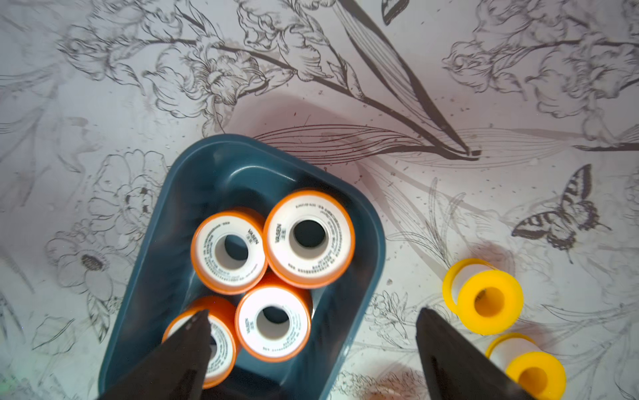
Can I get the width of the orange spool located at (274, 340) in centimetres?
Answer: around 6.3 centimetres
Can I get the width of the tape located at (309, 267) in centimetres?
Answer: around 7.0 centimetres
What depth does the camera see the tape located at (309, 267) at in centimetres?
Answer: around 17.8 centimetres
